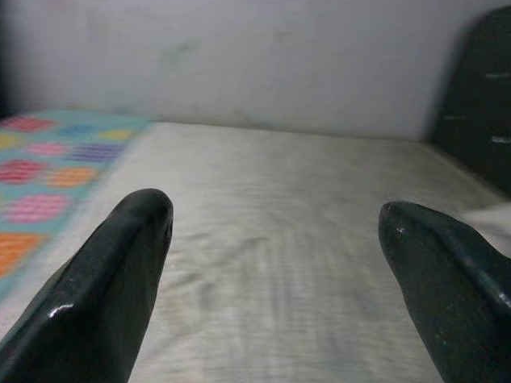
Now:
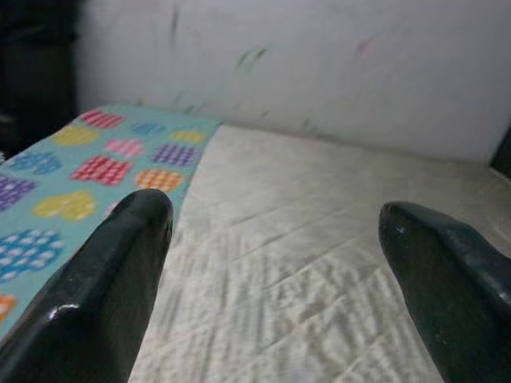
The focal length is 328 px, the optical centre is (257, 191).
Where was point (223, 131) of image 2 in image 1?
[151, 128]
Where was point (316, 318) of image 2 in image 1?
[182, 289]
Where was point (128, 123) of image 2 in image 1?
[53, 126]
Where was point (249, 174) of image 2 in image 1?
[165, 165]
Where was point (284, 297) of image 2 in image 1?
hidden
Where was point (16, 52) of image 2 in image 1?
out of view
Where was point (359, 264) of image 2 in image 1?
[247, 239]
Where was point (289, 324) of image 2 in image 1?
hidden
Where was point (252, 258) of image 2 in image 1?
hidden
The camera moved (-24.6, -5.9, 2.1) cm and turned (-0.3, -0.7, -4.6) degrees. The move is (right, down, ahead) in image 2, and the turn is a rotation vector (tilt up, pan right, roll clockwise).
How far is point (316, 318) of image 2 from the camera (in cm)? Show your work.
Match in image 1: (182, 289)
Lens distortion: small
Corrected for the turn = (182, 289) rotated by (0.3, 0.7, 4.6) degrees = (179, 281)
Parallax in x = 179 - 316 = -137 px
Pixels from centre = 179 - 257 = -78 px
Depth = (focal length * move right - pixels from centre * move ahead) / parallax = (328 * (-24.6) - (-78) * 2.1) / (-137) = (-8068.8 - (-163.8)) / (-137) = -7905 / (-137) = 57.7 cm
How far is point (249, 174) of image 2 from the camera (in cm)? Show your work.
Match in image 1: (165, 165)
Lens distortion: small
Corrected for the turn = (165, 165) rotated by (0.3, 0.7, 4.6) degrees = (172, 156)
Parallax in x = 172 - 249 = -77 px
Pixels from centre = 172 - 257 = -85 px
Depth = (focal length * move right - pixels from centre * move ahead) / parallax = (328 * (-24.6) - (-85) * 2.1) / (-77) = (-8068.8 - (-178.5)) / (-77) = -7890.3 / (-77) = 102.5 cm
